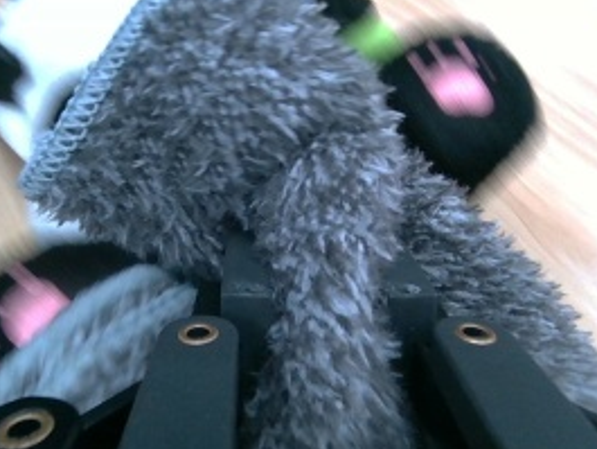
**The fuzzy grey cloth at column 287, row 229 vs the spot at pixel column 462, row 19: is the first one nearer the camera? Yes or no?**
Yes.

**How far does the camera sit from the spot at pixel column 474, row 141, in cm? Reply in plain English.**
The camera sees the spot at pixel column 474, row 141 at a depth of 12 centimetres.

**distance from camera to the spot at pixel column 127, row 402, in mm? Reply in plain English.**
In camera coordinates, the spot at pixel column 127, row 402 has a depth of 68 millimetres.

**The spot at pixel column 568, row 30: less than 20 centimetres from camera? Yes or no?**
No.

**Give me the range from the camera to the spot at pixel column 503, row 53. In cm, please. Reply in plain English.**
Looking through the camera, the spot at pixel column 503, row 53 is about 13 centimetres away.

